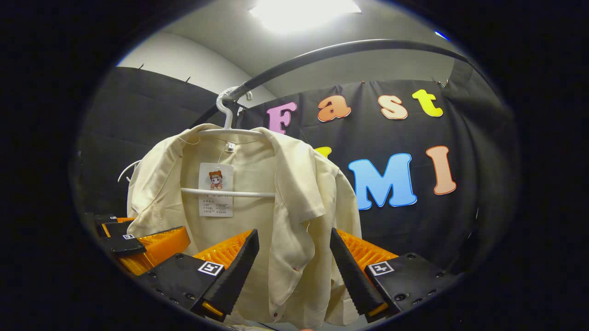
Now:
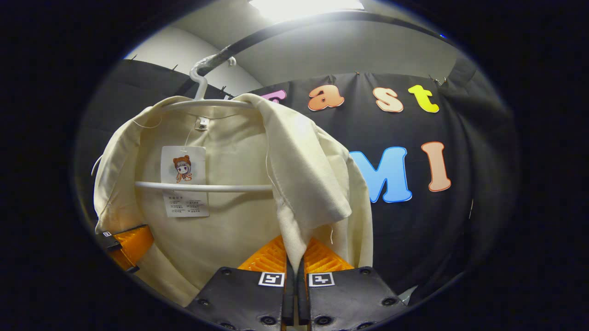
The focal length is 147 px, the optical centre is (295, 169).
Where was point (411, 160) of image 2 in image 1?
[415, 165]
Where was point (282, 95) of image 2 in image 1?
[293, 107]
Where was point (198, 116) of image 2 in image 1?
[227, 141]
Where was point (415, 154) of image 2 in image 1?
[420, 159]
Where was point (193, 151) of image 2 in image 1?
[224, 168]
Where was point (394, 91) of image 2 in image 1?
[398, 98]
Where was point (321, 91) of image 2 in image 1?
[329, 102]
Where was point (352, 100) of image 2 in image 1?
[358, 110]
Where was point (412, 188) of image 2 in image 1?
[417, 192]
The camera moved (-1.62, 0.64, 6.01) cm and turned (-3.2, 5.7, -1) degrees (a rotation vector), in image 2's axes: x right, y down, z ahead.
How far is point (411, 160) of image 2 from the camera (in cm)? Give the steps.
Match in image 1: (415, 165)
Lens distortion: too large to triangulate
Estimated depth ≈ 56.5 cm
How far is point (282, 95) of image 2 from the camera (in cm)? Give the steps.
Match in image 1: (293, 107)
Lens distortion: too large to triangulate
Estimated depth ≈ 90.4 cm
